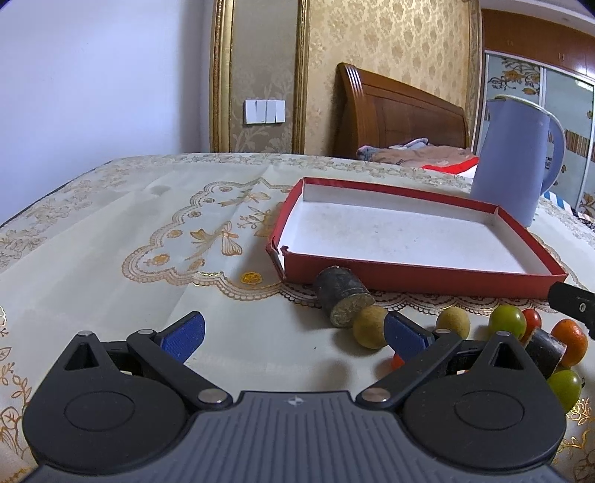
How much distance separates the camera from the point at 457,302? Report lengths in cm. 21 centimetres
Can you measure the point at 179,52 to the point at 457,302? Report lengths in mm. 1028 millimetres
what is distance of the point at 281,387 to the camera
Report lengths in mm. 147 millimetres
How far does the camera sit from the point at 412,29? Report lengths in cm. 131 centimetres
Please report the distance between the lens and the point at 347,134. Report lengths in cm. 122 centimetres
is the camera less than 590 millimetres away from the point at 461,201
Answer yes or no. Yes
